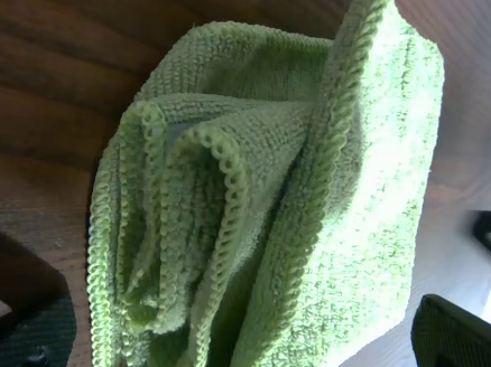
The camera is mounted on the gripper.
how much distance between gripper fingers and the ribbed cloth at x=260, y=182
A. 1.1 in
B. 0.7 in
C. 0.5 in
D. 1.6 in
D
